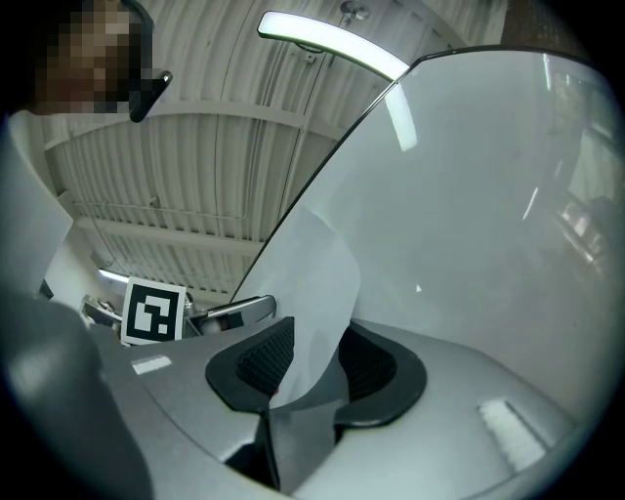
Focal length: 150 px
- Tell me whether the spot at pixel column 331, row 130 is closer to the camera than the spot at pixel column 209, row 246.
A. Yes
B. No
- A. Yes
- I'm wondering how far the spot at pixel column 214, row 148 is from the spot at pixel column 302, row 167.
A. 40 centimetres
B. 86 centimetres
- B. 86 centimetres
- Say the depth of the spot at pixel column 224, row 264.
A. 210 centimetres
B. 82 centimetres
C. 131 centimetres
- A. 210 centimetres
- Estimate the distance between the camera and the spot at pixel column 197, row 284.
A. 237 centimetres
B. 928 centimetres
C. 374 centimetres
D. 589 centimetres
- A. 237 centimetres
- From where the camera sits, does the spot at pixel column 214, row 148 lie nearer than the spot at pixel column 240, row 189?
A. Yes
B. No
- A. Yes
- How far is the spot at pixel column 302, row 167 from me, looking through this camera?
A. 135 centimetres
B. 61 centimetres
C. 28 centimetres
- A. 135 centimetres
